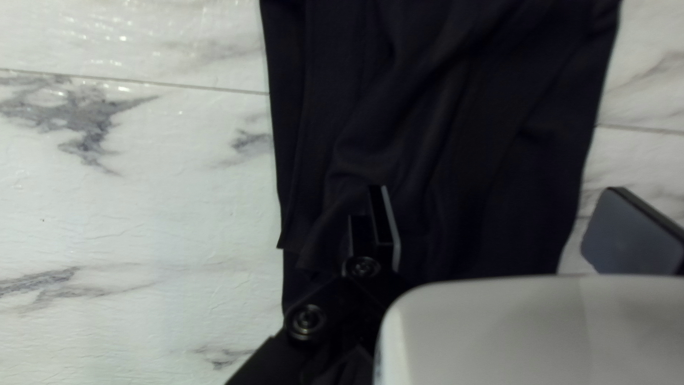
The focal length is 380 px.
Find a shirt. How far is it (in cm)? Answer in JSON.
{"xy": [456, 128], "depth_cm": 19.0}
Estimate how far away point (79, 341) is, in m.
0.269
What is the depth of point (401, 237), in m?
0.199
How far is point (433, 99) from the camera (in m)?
0.175
